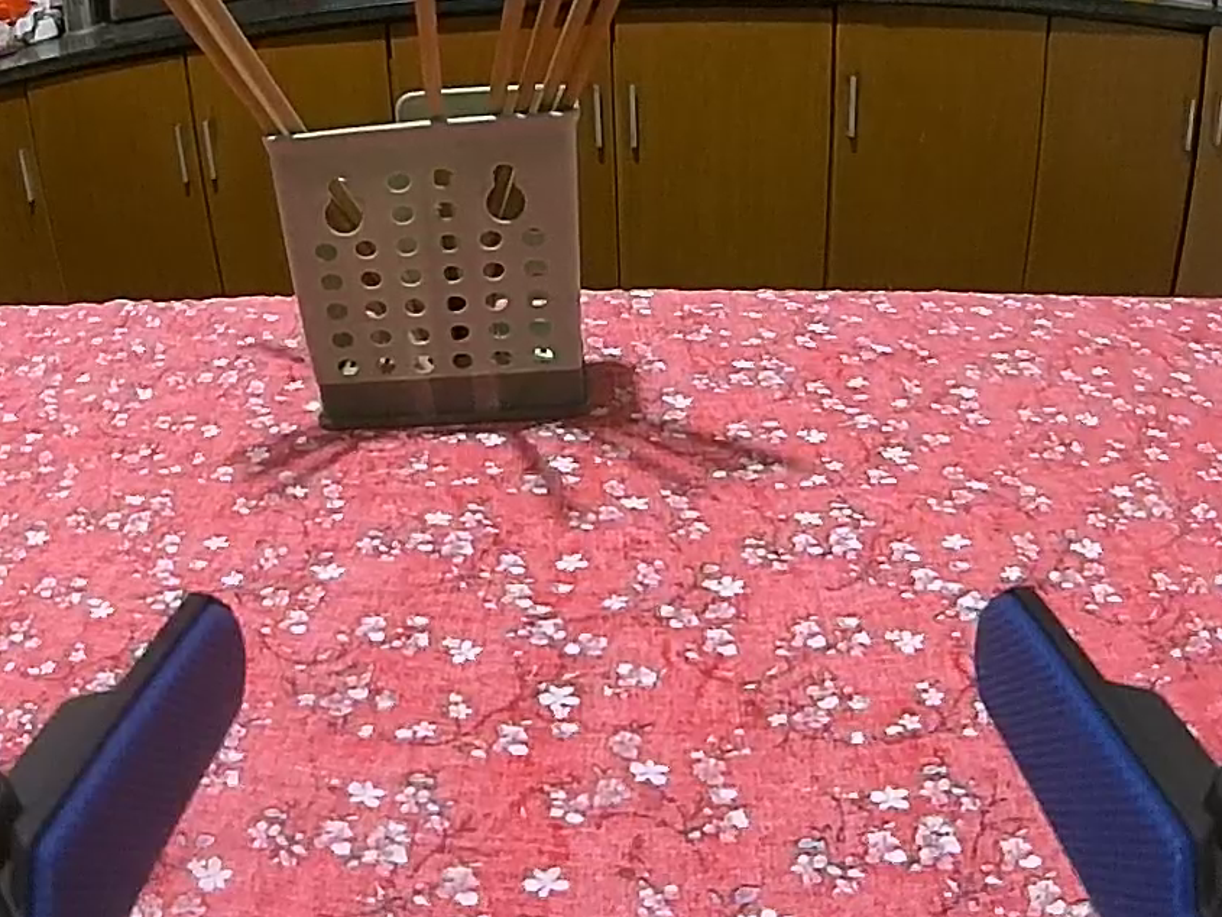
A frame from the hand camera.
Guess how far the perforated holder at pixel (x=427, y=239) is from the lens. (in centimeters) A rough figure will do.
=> 37
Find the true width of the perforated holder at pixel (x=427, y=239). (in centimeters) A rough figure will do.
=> 13
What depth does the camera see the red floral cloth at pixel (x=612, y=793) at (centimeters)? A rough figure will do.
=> 23
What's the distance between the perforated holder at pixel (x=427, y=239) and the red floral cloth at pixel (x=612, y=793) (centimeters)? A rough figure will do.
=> 24
